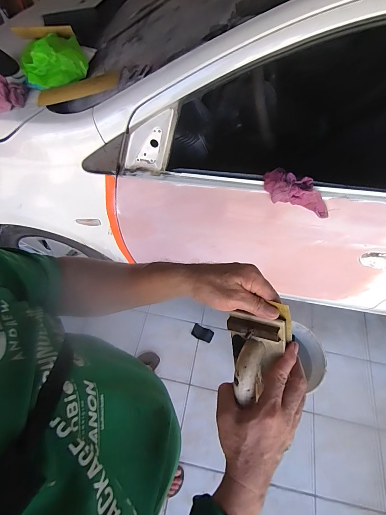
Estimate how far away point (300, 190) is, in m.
0.746
